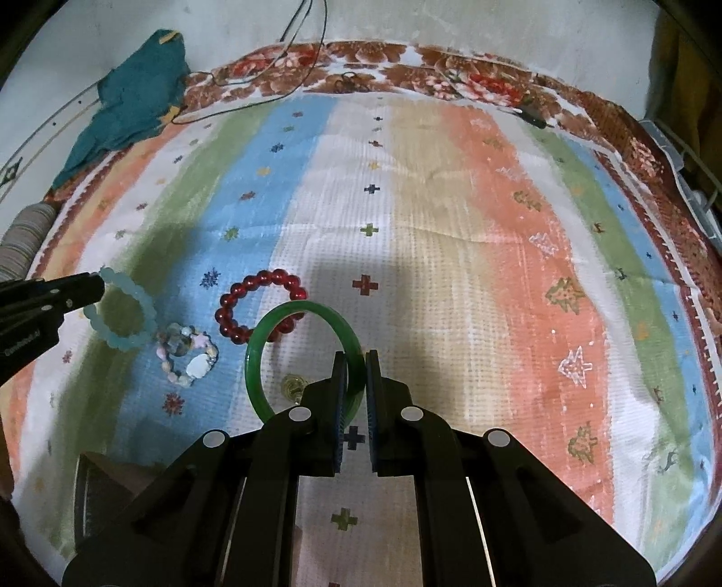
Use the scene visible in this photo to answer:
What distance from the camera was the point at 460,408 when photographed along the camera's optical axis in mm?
169

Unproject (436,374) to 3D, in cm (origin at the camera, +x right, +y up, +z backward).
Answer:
(5.3, -5.5, -18.3)

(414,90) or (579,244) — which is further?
(414,90)

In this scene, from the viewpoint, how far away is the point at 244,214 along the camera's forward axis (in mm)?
272

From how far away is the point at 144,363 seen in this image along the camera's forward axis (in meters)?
0.183

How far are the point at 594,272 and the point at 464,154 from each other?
0.232 meters

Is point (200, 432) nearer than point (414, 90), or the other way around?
point (200, 432)

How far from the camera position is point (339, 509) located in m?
0.135

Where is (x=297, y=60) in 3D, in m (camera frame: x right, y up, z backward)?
(-0.182, 0.678, -0.575)

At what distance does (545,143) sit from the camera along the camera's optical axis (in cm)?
38.8

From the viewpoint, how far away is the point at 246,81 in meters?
0.536

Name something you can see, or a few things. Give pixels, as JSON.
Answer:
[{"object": "smooth translucent green bangle", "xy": [256, 361]}, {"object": "pale aqua beaded bracelet", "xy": [121, 311]}]

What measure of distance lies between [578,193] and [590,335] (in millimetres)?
261

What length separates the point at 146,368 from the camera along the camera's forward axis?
18.1 cm

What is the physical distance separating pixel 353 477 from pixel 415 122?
47.6cm

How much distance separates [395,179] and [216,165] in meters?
0.260

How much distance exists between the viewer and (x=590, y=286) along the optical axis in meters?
0.221

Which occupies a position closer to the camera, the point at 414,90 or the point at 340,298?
the point at 340,298
